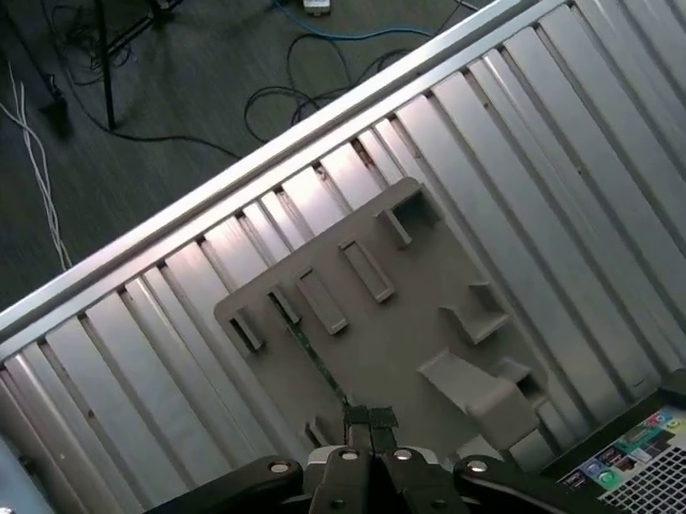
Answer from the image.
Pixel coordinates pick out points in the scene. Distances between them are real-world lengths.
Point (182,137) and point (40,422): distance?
The segment joining point (182,137) and point (40,422) has a length of 1003 mm.
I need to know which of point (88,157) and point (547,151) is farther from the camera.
Looking at point (88,157) and point (547,151), the one further back is point (88,157).
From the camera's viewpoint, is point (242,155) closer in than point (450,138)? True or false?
false
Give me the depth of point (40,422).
The depth at point (40,422) is 355 mm.
